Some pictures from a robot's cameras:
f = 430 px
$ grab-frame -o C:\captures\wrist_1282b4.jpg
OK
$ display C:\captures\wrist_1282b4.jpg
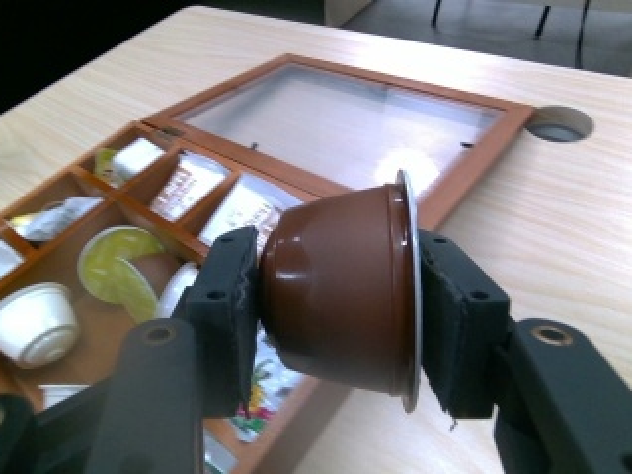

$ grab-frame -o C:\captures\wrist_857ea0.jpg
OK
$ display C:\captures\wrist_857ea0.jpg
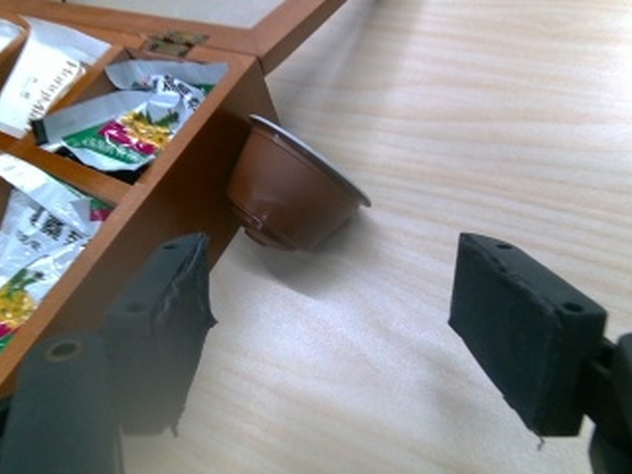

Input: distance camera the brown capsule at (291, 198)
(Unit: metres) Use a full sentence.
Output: In camera coordinates, the brown capsule at (291, 198) has a depth of 0.141m.
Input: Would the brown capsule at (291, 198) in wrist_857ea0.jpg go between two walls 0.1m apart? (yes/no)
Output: yes
